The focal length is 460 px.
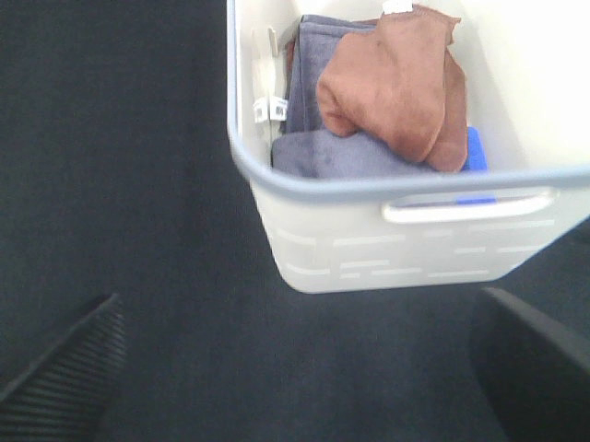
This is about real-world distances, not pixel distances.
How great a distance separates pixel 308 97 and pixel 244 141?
0.251 meters

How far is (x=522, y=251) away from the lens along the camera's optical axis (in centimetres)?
35.2

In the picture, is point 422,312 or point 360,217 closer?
point 360,217

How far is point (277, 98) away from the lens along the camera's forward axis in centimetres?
50.2

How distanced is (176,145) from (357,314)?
26.1 centimetres

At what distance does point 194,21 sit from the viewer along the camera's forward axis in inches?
23.49

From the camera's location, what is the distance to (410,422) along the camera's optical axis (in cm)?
37.5

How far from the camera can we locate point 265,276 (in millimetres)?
432

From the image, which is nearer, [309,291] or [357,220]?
[357,220]

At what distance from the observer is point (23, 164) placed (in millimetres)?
477

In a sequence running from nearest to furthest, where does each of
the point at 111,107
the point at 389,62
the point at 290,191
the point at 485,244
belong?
the point at 290,191
the point at 485,244
the point at 389,62
the point at 111,107

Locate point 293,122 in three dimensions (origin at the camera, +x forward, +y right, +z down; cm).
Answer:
(48.0, -0.2, -8.7)

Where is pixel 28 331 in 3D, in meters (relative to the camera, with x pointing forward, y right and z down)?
(0.397, -0.227, 0.107)

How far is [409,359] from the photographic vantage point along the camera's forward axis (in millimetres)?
400

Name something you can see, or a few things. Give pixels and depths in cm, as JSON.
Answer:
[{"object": "rust-brown folded towel", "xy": [396, 77], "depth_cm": 40.1}]

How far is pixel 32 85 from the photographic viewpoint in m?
0.530

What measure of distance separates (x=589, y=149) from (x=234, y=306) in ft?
0.984

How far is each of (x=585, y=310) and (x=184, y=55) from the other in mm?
508
